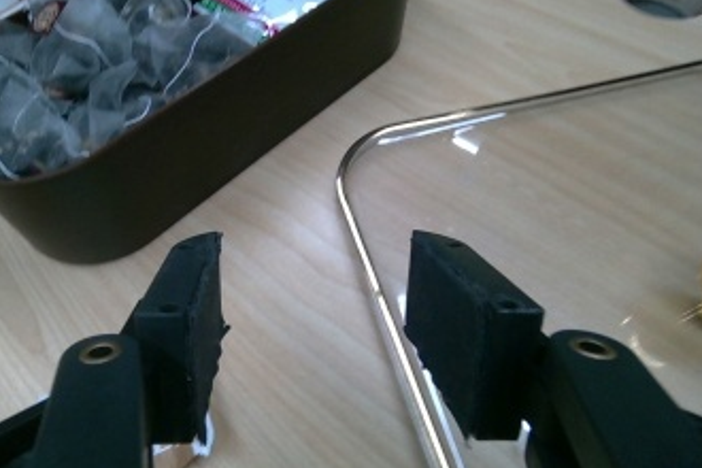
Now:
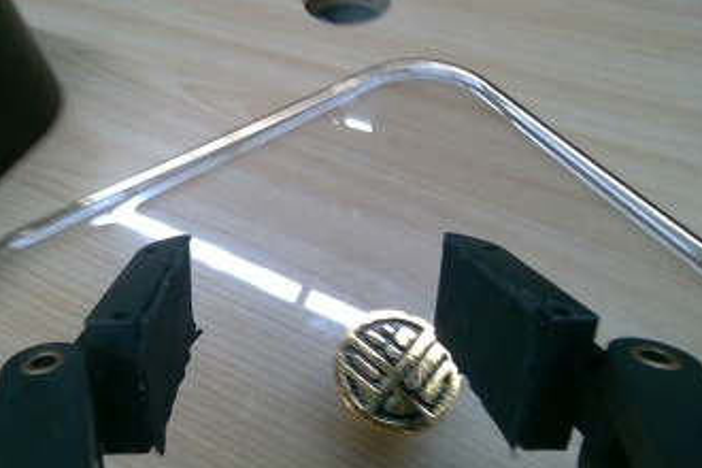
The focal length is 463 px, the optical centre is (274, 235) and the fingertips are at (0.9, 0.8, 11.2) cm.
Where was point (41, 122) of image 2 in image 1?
[389, 49]
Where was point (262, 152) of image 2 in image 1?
[584, 110]
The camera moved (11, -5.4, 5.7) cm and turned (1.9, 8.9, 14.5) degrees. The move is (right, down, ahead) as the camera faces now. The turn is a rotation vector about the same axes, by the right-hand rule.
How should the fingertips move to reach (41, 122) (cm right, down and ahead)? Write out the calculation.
Match in image 1: (389, 49)
Lens distortion: small
Corrected for the turn = (389, 49) rotated by (-1.9, -8.9, -14.5) degrees = (268, 56)
Disparity in x = 268 − 41 = 227 px
Pixels from centre = 268 − 274 = -6 px
Depth = (focal length × move right − pixels from centre × move ahead) / disparity = (463 × 11 − (-6) × 5.7) / 227 = (5093 − (-34.2)) / 227 = 5127.2 / 227 = 22.6 cm
Right of the camera ≈ -11.5 cm
Down from the camera ≈ -5.6 cm
From the fingertips = (right, down, depth) − fingertips = (-11.5, -5.6, 22.6) − (0.9, 0.8, 11.2) = (-12.4, -6.4, 11.4) cm
Is that point where the fingertips would close? no
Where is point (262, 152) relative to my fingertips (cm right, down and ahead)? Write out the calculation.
Match in image 1: (584, 110)
Lens distortion: small
Corrected for the turn = (584, 110) rotated by (-1.9, -8.9, -14.5) degrees = (453, 77)
Disparity in x = 453 − 262 = 191 px
Pixels from centre = 453 − 274 = 179 px
Depth = (focal length × move right − pixels from centre × move ahead) / disparity = (463 × 11 − 179 × 5.7) / 191 = (5093 − 1020.3) / 191 = 4072.7 / 191 = 21.3 cm
Right of the camera = (x − centre x) × depth / focal length = (262 − 274) × 21.3 / 463 = -0.6 cm
Down from the camera = (y − centre y) × depth / focal length = (152 − 235) × 21.3 / 463 = -3.8 cm
From the fingertips = (right, down, depth) − fingertips = (-0.6, -3.8, 21.3) − (0.9, 0.8, 11.2) = (-1.5, -4.6, 10.1) cm
Is that point where the fingertips would close? no
